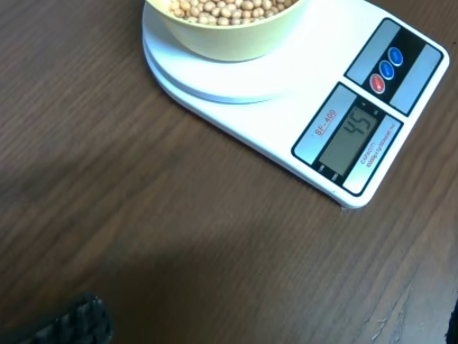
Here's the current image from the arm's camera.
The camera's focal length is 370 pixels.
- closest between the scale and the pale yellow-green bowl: The pale yellow-green bowl
